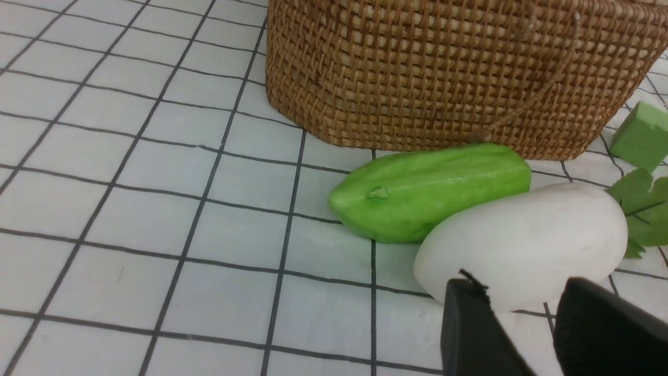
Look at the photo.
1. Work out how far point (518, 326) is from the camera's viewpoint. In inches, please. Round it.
9 inches.
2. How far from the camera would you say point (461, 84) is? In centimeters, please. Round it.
28 centimeters.
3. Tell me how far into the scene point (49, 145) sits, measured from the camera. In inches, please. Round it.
10 inches.
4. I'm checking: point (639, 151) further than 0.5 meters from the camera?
No.
